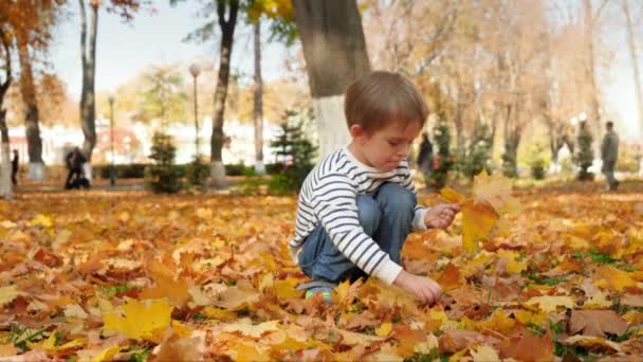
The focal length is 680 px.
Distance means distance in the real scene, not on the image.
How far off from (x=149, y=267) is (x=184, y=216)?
4863 millimetres

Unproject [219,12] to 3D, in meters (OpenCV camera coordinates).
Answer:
(-2.78, -4.59, 18.39)

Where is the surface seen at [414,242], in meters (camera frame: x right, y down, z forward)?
(0.54, 0.36, 3.97)

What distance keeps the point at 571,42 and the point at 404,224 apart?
120 ft

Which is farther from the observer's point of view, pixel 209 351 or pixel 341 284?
pixel 341 284

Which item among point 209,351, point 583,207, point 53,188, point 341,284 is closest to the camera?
point 209,351

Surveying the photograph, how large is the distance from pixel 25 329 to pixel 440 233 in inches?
149

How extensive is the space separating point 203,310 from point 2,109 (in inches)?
572

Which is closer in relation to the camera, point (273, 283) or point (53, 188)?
point (273, 283)

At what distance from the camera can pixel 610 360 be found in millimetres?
1525

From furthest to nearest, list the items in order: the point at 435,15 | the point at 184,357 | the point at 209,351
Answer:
the point at 435,15
the point at 209,351
the point at 184,357

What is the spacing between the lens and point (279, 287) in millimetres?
2551

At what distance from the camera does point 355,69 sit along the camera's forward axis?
821 cm

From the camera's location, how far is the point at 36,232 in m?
5.85

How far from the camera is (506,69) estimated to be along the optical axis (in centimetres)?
3559

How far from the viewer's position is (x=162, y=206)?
1075 centimetres

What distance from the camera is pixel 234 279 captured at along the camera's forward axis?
130 inches

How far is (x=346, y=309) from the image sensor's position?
239cm

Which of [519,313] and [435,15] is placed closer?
[519,313]

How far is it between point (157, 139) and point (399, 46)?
1220 cm

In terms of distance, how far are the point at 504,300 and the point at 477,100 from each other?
118ft

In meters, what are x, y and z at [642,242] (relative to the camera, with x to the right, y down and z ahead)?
(1.74, 0.34, 3.66)

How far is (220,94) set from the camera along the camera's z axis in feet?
60.5
